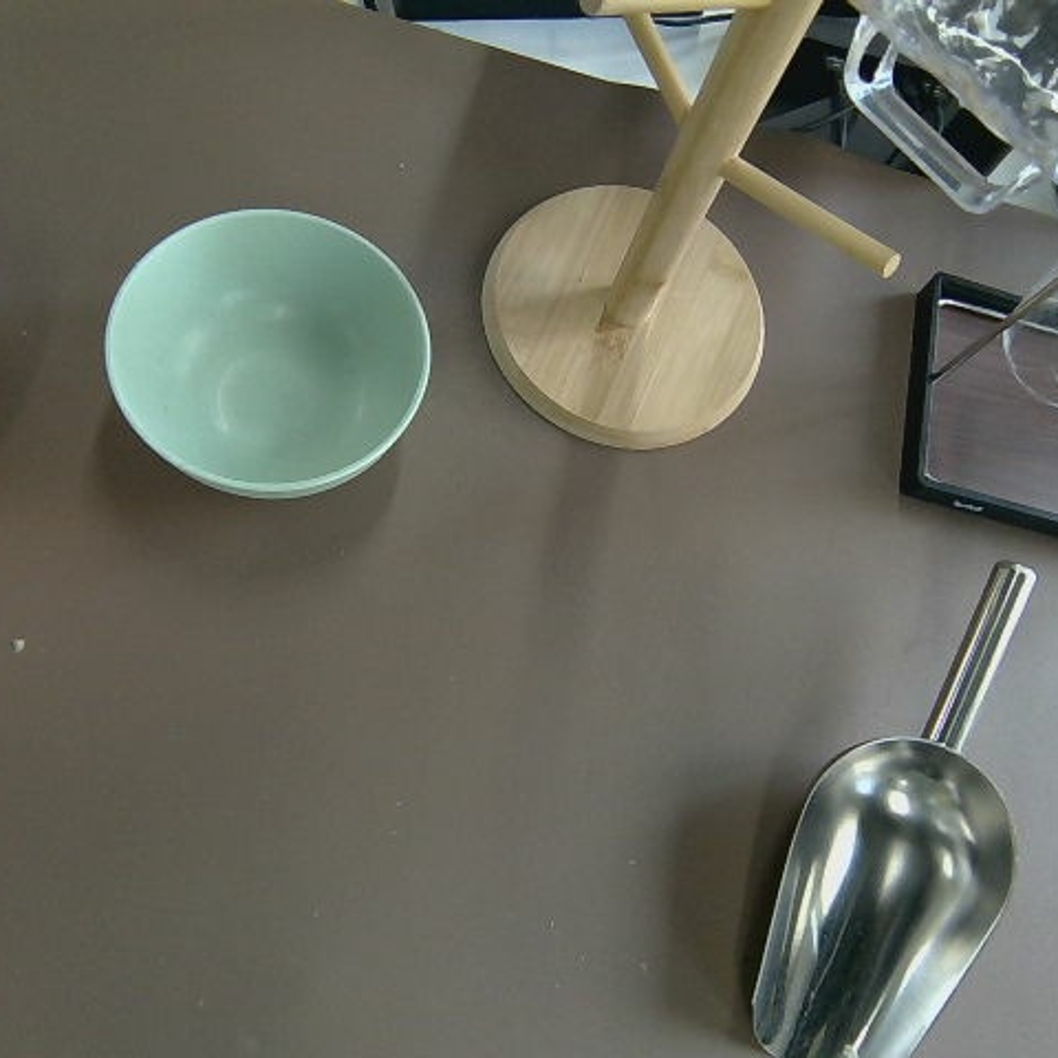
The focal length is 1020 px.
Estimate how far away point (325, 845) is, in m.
0.427
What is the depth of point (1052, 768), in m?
0.501
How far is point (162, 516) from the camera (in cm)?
45.8
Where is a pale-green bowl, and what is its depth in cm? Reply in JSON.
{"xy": [265, 349], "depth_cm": 48.1}
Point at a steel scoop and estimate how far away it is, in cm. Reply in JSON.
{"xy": [887, 895], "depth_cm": 44.5}
